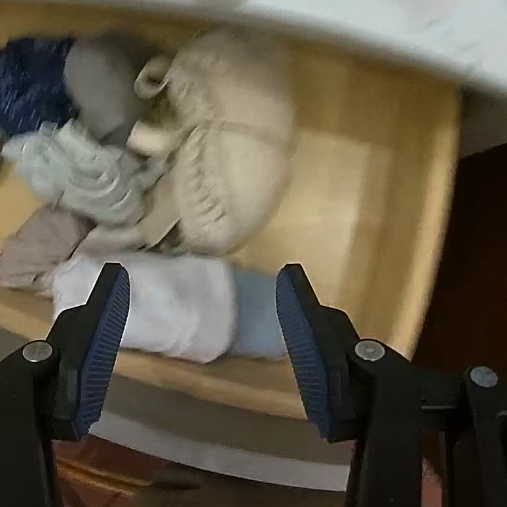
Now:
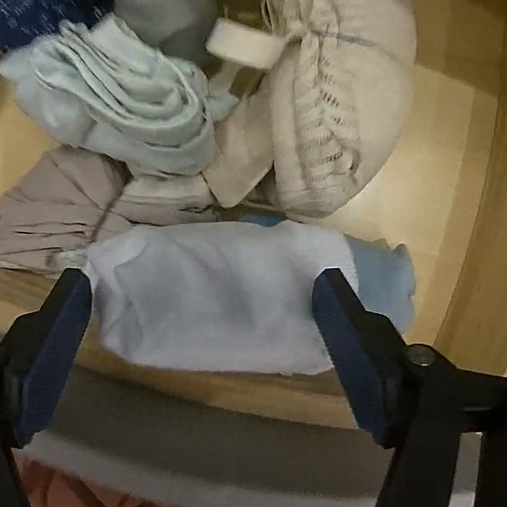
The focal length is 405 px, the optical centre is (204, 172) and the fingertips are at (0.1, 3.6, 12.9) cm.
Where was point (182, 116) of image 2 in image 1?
[109, 188]
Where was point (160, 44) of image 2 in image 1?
[103, 137]
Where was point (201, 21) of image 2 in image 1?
[128, 121]
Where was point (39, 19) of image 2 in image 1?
[30, 114]
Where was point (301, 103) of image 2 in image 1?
[192, 175]
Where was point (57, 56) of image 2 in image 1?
[37, 148]
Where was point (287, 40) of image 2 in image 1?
[181, 133]
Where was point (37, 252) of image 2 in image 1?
[28, 275]
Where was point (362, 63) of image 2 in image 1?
[236, 144]
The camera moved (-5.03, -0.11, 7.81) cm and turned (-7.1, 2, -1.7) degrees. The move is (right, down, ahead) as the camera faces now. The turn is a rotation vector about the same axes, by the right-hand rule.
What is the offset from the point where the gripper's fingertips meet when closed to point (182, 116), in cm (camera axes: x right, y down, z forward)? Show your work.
Match in image 1: (109, 188)
Lens distortion: small
With the camera's turn undone = (109, 188) rotated by (7.1, -2, 1.7) degrees = (94, 135)
Disparity in x = 94 − 182 = -88 px
Pixels from centre = 94 − 204 = -110 px
Depth = (focal length × move right − pixels from centre × move ahead) ÷ disparity = (405 × (-5.03) − (-110) × 7.81) ÷ (-88) = (-2037.15 − (-859.1)) ÷ (-88) = -1178.05 ÷ (-88) = 13.4 cm
Right of the camera = (x − centre x) × depth ÷ focal length = (182 − 204) × 13.4 ÷ 405 = -0.7 cm
Down from the camera = (y − centre y) × depth ÷ focal length = (116 − 172) × 13.4 ÷ 405 = -1.9 cm
Offset = (right, down, depth) − fingertips = (-0.7, -1.9, 13.4) − (0.1, 3.6, 12.9) = (-0.8, -5.5, 0.5) cm
Would closing now pinch that exact spot? no
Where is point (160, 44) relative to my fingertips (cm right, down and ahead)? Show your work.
Match in image 1: (103, 137)
Lens distortion: small
With the camera's turn undone = (103, 137) rotated by (7.1, -2, 1.7) degrees = (88, 82)
Disparity in x = 88 − 160 = -72 px
Pixels from centre = 88 − 204 = -116 px
Depth = (focal length × move right − pixels from centre × move ahead) ÷ disparity = (405 × (-5.03) − (-116) × 7.81) ÷ (-72) = (-2037.15 − (-905.96)) ÷ (-72) = -1131.19 ÷ (-72) = 15.7 cm
Right of the camera ≈ -1.8 cm
Down from the camera ≈ -5.1 cm
Offset = (right, down, depth) − fingertips = (-1.8, -5.1, 15.7) − (0.1, 3.6, 12.9) = (-1.9, -8.7, 2.8) cm
Would closing now pinch that exact spot? no
